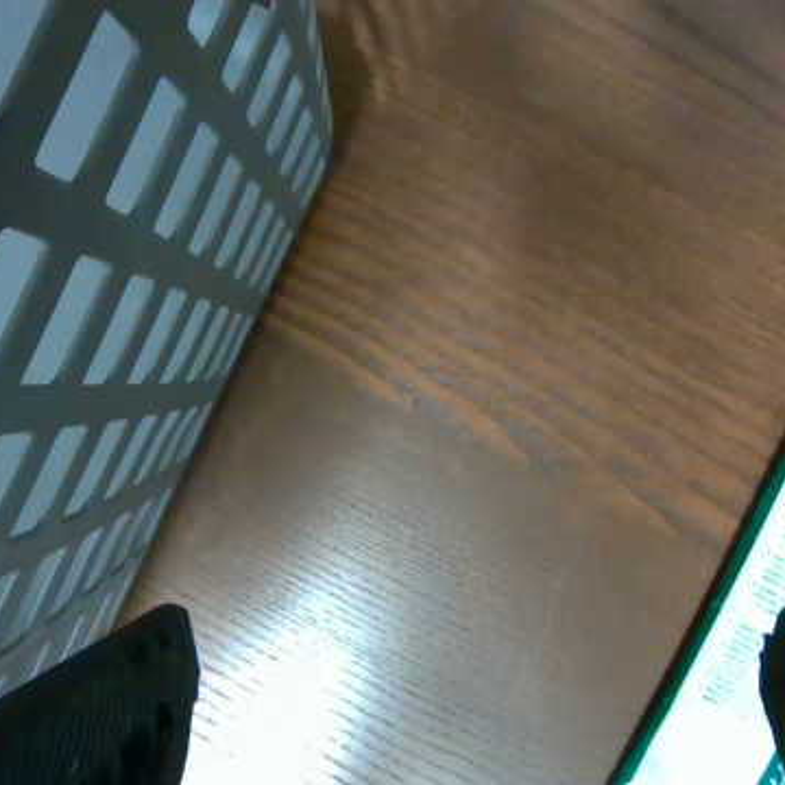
Ignoring sideways offset, the grey basket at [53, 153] is ahead of the fingertips along the approach axis by 4.3 cm.
In the wrist camera view, aligning the jaws with the grey basket takes a move of 6.6 cm to the left and 5.8 cm up.
